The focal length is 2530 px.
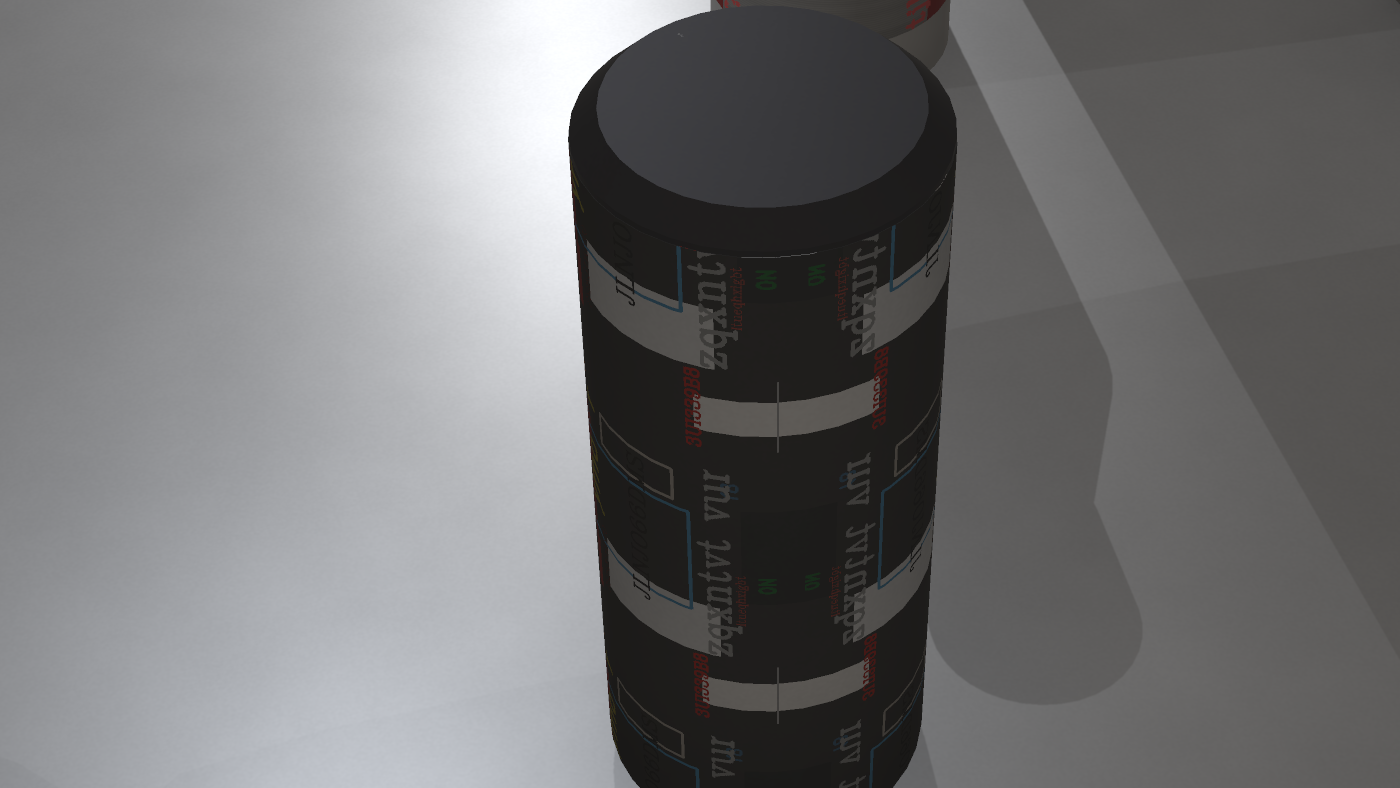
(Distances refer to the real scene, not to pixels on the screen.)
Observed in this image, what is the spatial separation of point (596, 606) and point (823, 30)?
0.460 ft

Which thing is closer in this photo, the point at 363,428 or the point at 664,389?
the point at 664,389

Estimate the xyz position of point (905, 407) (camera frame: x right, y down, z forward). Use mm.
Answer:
(29, 2, 358)

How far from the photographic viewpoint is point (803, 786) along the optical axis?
40.5cm

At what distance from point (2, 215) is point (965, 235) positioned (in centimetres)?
20.5

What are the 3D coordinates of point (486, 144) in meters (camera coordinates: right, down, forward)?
(-0.047, -0.055, 0.554)

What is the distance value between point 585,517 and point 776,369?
0.452 ft

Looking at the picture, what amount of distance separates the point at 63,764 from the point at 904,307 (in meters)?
0.180

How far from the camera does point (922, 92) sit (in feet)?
1.127

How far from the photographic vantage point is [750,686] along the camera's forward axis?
1.269ft

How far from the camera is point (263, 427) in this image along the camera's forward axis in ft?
1.612

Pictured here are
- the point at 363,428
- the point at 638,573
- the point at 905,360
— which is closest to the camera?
the point at 905,360

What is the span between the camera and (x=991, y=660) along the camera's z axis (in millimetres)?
445

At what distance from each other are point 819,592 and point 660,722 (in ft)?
0.144

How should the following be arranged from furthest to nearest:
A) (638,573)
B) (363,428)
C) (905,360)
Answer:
(363,428), (638,573), (905,360)

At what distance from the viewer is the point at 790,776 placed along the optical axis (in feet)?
1.320

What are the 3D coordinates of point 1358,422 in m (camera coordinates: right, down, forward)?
(0.126, 0.005, 0.486)

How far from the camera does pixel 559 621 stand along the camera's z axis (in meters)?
0.454

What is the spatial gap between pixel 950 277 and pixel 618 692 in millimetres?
145

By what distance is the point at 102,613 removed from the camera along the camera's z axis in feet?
1.501

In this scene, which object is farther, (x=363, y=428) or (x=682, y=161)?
(x=363, y=428)

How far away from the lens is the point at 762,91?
0.344m
